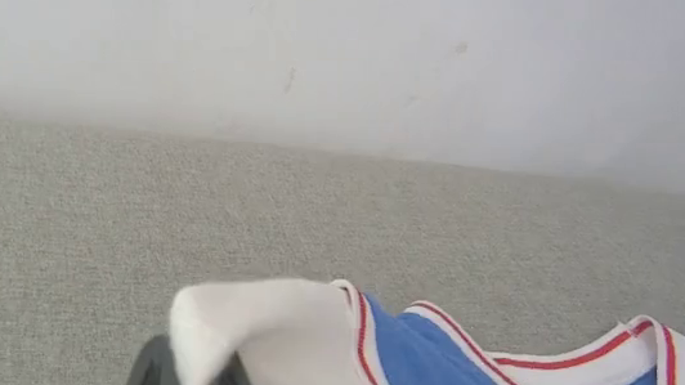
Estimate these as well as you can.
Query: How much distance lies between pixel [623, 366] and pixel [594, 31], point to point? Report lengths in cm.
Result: roughly 30.9 cm
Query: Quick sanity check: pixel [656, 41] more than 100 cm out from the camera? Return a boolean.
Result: false
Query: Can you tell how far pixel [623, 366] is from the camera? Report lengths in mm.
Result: Approximately 343 mm.
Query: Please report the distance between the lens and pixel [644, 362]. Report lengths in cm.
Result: I'd say 34.9 cm.
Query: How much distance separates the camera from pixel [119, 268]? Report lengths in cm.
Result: That's 27.8 cm.
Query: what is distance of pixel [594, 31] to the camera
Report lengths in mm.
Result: Close to 561 mm.
